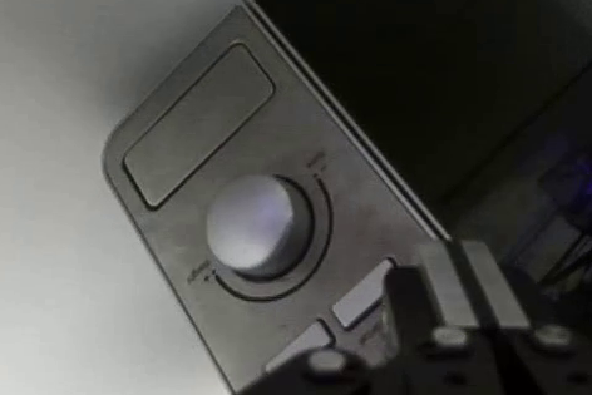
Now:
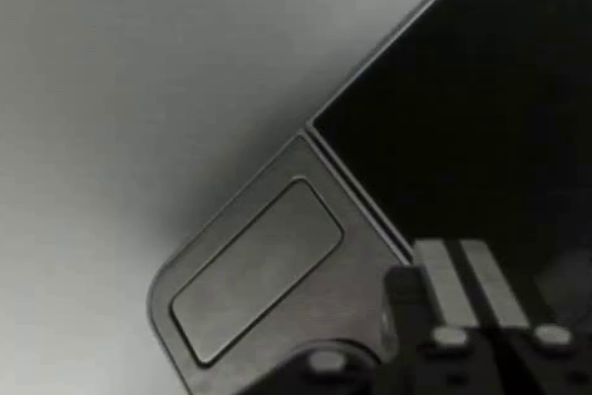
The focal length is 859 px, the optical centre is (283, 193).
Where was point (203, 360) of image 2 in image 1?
[152, 204]
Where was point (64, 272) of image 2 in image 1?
[25, 131]
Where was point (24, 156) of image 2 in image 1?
out of view
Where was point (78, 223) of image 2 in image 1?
[37, 83]
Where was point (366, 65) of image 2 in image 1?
out of view
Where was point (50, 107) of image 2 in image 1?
out of view
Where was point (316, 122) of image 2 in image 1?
out of view
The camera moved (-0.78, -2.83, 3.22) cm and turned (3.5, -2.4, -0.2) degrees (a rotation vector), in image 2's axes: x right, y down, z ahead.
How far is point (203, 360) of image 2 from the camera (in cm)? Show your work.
Same point in image 1: (152, 204)
Lens distortion: small
Without the rotation = (152, 204) rotated by (-3.5, 2.4, 0.2) degrees = (188, 256)
Shift in y = 256 - 360 = -104 px
Pixels from centre = 256 - 193 = 63 px
Depth = (focal length * move down - pixels from centre * move ahead) / shift = (859 * (-2.83) - 63 * 3.22) / (-104) = (-2430.97 - 202.86) / (-104) = -2633.83 / (-104) = 25.3 cm
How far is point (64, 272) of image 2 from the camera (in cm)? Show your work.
Same point in image 1: (25, 131)
Lens distortion: small
Without the rotation = (25, 131) rotated by (-3.5, 2.4, 0.2) degrees = (64, 183)
Shift in y = 183 - 272 = -89 px
Pixels from centre = 183 - 193 = -10 px
Depth = (focal length * move down - pixels from centre * move ahead) / shift = (859 * (-2.83) - (-10) * 3.22) / (-89) = (-2430.97 - (-32.2)) / (-89) = -2398.77 / (-89) = 27.0 cm
